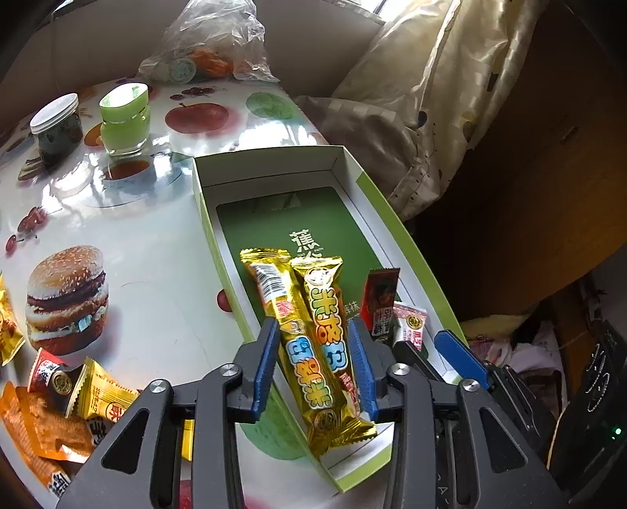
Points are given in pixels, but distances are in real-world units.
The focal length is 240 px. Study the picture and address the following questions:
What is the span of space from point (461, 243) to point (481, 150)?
336 millimetres

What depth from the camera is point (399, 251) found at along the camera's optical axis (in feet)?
0.668

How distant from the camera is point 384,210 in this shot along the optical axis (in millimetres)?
204

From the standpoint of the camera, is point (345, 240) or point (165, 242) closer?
point (165, 242)

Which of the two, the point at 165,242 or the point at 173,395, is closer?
the point at 173,395

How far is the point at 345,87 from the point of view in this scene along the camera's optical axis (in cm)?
48.3

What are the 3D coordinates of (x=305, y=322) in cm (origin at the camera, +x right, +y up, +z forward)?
(-0.4, -3.4, 13.4)

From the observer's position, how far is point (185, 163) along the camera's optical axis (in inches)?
7.59

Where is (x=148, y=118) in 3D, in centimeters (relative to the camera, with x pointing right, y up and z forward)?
(-16.5, 14.7, 17.0)

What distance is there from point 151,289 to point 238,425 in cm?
10.4

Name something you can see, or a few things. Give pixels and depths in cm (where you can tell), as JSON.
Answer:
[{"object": "green jar", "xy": [125, 120]}, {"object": "curtain", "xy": [431, 98], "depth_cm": 37.2}, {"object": "red snack packet", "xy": [379, 301], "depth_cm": 16.0}, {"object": "open green-and-white box", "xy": [274, 156], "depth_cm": 19.2}, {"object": "fruit-print table", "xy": [136, 242], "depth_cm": 14.5}, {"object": "white nougat candy", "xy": [409, 323], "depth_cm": 17.1}]

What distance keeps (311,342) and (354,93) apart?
0.606 meters

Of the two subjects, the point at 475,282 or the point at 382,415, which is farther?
the point at 475,282

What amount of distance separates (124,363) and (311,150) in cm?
22.8

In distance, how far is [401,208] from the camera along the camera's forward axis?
51.6cm

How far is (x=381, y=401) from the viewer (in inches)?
2.70

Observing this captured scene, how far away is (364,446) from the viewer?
13.2 cm

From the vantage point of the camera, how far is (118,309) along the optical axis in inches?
4.72
